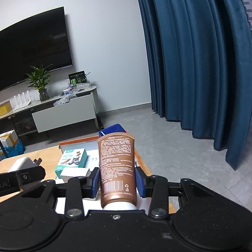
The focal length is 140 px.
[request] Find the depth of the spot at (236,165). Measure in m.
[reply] ~0.72 m
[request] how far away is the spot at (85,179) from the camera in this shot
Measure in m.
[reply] ~0.10 m
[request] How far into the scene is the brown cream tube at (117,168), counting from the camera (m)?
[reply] ~0.13 m
